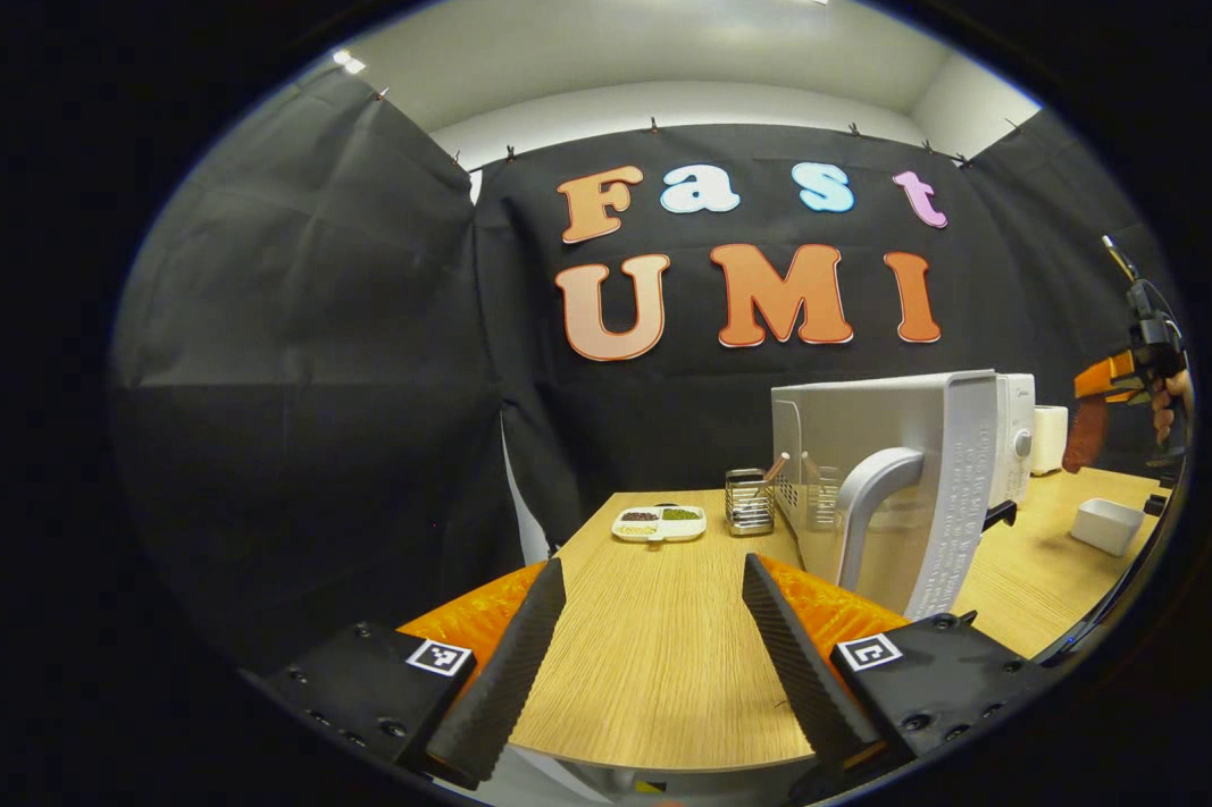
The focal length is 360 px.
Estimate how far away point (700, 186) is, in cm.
90.0
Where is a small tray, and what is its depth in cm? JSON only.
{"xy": [667, 529], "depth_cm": 57.8}
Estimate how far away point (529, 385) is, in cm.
105.5
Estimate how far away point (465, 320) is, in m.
0.925
